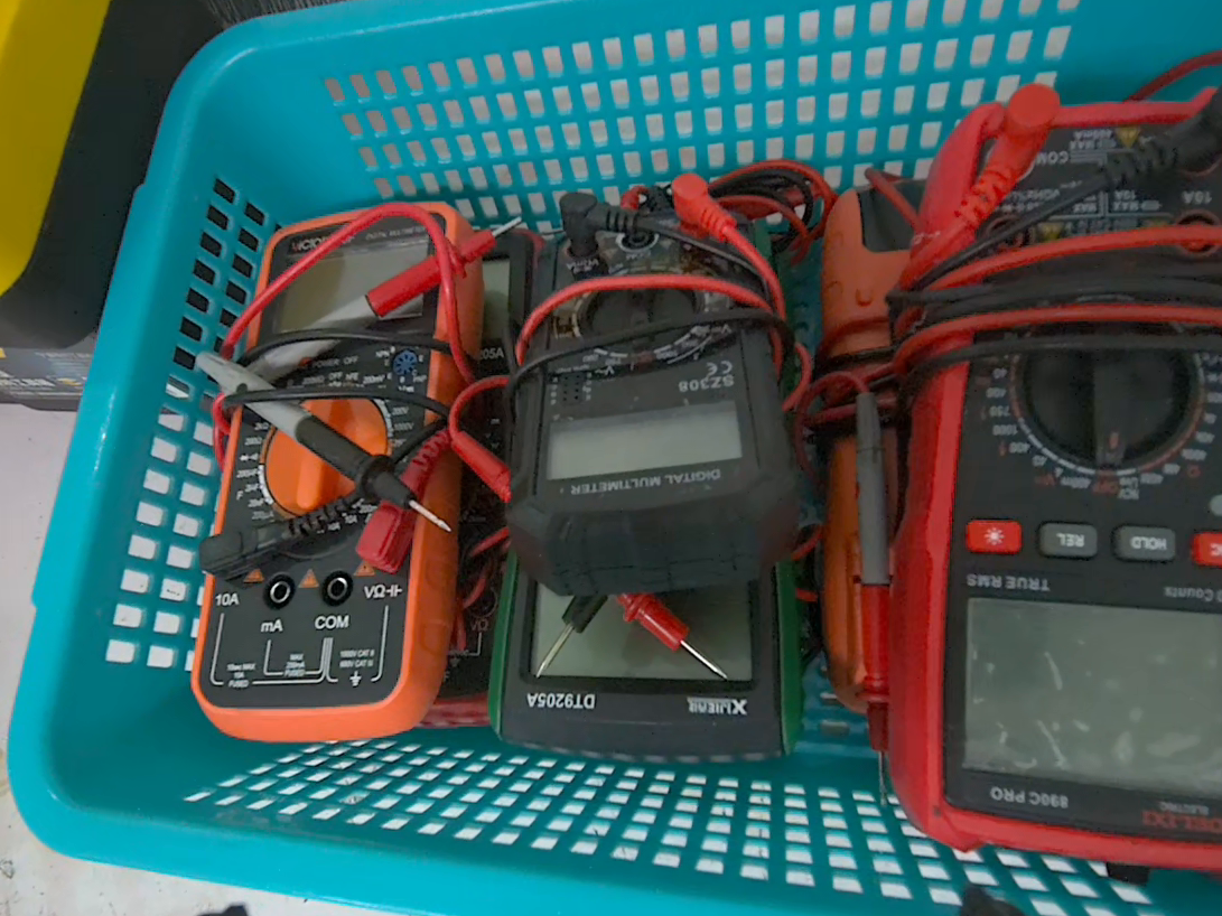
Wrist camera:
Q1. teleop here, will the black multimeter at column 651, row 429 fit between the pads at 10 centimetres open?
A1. yes

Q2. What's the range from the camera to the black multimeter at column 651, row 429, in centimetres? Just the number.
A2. 17.9

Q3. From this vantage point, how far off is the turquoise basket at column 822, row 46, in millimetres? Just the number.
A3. 243

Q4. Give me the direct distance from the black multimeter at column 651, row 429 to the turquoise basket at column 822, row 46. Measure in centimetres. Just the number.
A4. 15.1

